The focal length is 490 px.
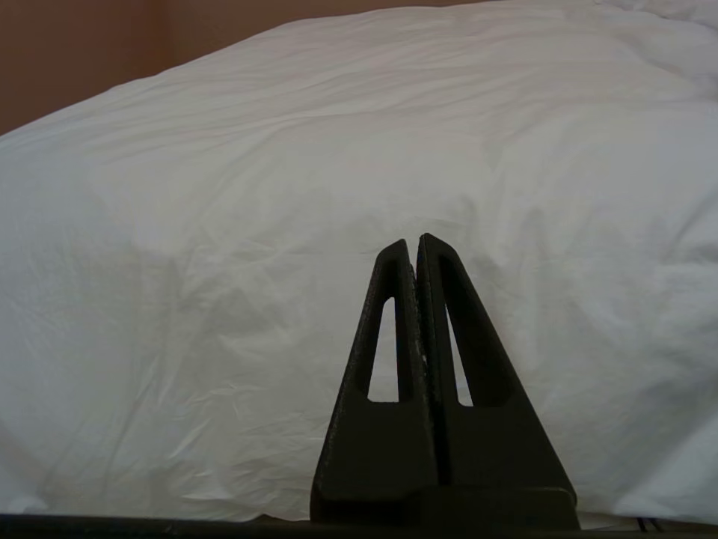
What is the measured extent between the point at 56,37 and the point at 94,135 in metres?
1.557

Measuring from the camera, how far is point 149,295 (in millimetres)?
482

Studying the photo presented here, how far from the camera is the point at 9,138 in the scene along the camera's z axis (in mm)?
672

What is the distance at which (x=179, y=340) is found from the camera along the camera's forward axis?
0.487m

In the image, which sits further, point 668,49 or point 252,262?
point 668,49

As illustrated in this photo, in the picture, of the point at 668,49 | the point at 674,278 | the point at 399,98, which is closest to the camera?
the point at 674,278

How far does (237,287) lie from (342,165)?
0.161 metres

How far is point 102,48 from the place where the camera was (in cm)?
205.7

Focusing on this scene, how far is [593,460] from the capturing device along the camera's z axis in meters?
0.445

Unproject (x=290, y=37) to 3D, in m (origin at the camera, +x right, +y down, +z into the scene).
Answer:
(-0.178, -0.611, 1.289)

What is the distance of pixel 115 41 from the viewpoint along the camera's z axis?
2.153m

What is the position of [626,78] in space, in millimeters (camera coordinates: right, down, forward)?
(380, -270, 679)

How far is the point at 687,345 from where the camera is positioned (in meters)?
0.424

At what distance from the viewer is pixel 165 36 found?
8.456ft

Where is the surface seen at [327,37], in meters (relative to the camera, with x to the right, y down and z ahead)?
(-0.079, -0.589, 1.244)

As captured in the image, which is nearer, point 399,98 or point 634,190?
point 634,190

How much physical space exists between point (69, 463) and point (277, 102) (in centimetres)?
51.7

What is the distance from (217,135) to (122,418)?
13.15 inches

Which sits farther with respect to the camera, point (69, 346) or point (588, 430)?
point (69, 346)

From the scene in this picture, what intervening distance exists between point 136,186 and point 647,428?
557 millimetres

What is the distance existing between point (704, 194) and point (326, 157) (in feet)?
1.187

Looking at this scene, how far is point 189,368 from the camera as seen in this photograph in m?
0.494

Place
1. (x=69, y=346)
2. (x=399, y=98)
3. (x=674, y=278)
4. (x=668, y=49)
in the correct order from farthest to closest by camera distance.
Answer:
1. (x=668, y=49)
2. (x=399, y=98)
3. (x=69, y=346)
4. (x=674, y=278)
